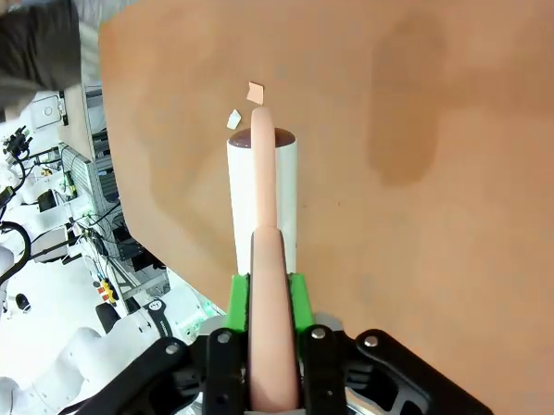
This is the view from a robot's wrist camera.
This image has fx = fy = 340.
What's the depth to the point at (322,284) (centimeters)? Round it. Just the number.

40

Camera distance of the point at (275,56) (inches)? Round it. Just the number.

13

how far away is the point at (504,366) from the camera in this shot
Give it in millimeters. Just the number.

249

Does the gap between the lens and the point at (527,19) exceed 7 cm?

Yes.

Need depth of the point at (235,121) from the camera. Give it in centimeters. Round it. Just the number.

42

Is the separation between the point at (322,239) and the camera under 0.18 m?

No.

